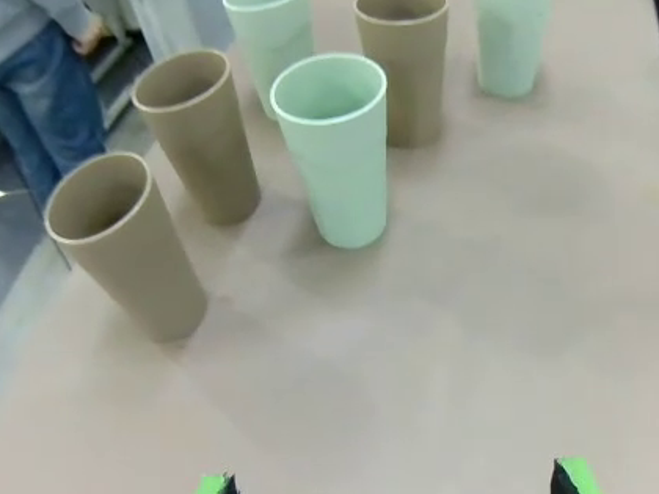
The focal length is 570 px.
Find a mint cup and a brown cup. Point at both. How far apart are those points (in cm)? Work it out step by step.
Mint cup: at (330, 101), depth: about 46.1 cm
Brown cup: at (201, 145), depth: about 46.2 cm
Difference in the image plane: about 11.6 cm
Depth difference = 46.2 - 46.1 = 0.1 cm
Total distance = sqrt(difference in the image plane^2 + depth difference^2) = sqrt(11.6^2 + 0.1^2) = 11.6 cm
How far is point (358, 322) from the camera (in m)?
0.485
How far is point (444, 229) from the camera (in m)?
0.525
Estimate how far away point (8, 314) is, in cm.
174.3
